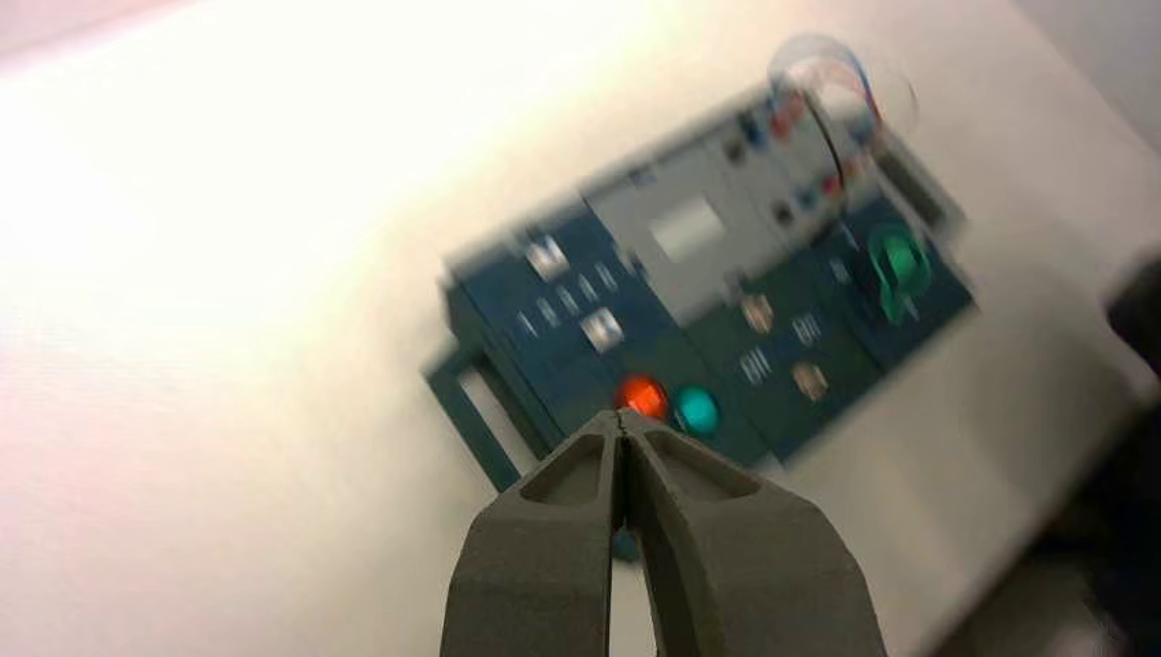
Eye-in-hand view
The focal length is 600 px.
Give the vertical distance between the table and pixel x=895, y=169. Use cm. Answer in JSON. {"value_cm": 7.9}
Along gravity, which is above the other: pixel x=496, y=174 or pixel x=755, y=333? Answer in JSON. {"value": "pixel x=755, y=333"}
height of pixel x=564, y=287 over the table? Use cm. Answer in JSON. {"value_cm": 8.7}
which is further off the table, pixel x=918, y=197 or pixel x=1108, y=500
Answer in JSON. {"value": "pixel x=918, y=197"}
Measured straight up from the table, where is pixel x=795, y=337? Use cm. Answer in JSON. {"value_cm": 8.7}
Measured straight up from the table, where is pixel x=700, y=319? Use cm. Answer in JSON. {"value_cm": 8.7}
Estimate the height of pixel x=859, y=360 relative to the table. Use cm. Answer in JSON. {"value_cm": 8.6}
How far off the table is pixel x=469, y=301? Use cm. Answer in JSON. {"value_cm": 8.7}
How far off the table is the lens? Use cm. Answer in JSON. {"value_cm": 42.4}
